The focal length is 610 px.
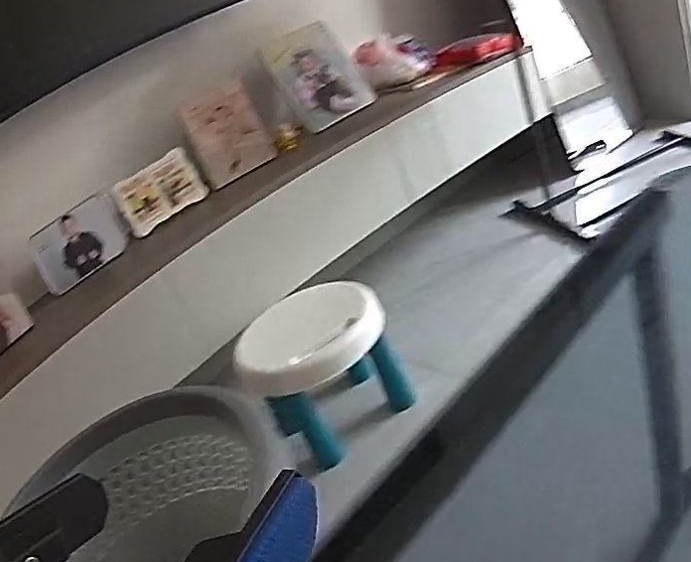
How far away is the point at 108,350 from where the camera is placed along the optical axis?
94.0cm

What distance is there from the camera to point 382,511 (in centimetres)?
29.3

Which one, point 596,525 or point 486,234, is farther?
point 486,234

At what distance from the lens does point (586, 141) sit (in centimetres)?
168.1

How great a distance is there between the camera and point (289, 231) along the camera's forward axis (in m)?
1.124

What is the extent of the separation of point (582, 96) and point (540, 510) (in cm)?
166.0

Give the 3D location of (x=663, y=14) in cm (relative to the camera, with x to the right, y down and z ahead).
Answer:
(88.2, -82.1, 150.8)

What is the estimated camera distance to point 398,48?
1.397 metres

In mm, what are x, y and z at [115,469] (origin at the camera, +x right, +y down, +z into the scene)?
(-189, 140, 446)

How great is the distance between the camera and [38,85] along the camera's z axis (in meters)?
1.005

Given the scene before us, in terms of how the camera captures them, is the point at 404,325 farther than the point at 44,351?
Yes

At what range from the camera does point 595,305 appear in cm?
36.7

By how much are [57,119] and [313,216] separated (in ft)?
1.868

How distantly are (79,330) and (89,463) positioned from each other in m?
0.524

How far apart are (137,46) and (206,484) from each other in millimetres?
961

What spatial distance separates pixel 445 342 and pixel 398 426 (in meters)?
0.231

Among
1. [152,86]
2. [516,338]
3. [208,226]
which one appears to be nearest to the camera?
[516,338]

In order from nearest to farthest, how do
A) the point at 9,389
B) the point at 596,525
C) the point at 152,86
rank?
the point at 596,525
the point at 9,389
the point at 152,86

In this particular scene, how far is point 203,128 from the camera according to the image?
119.2cm

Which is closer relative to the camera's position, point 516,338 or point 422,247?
point 516,338

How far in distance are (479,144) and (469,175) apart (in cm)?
45.3

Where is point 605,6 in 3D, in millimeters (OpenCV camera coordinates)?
(747, -876, 1637)

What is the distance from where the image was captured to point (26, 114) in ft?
3.470
